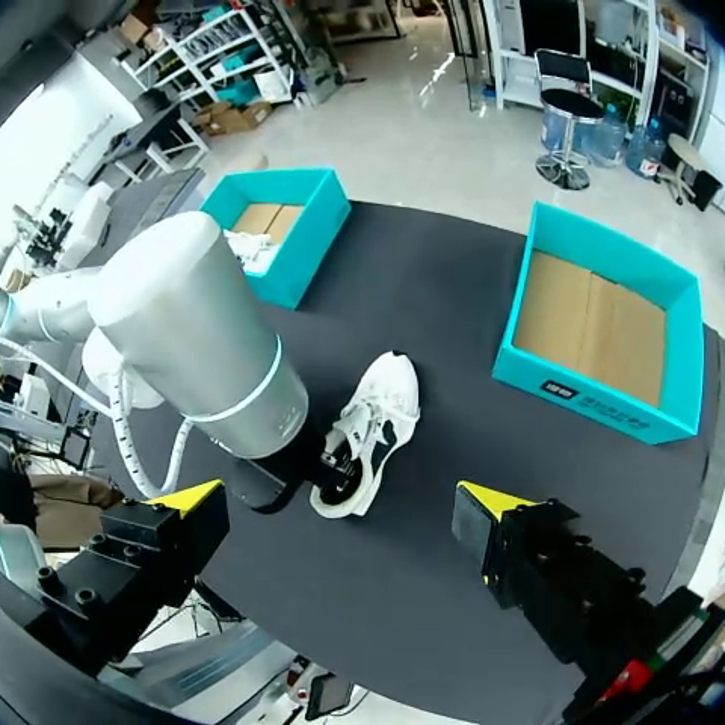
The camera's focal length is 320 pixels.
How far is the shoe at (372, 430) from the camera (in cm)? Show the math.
Actual span ≈ 27.3 cm
Opposite edges: (323, 513), (411, 366)
Span in the image = √((411 - 323)² + (513 - 366)²) = 171 px
Distance = focal length · actual span / span in the image = 320 · 27.3 / 171 = 51.1 cm
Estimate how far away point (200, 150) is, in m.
2.764
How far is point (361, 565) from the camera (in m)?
0.483
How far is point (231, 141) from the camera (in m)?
2.635
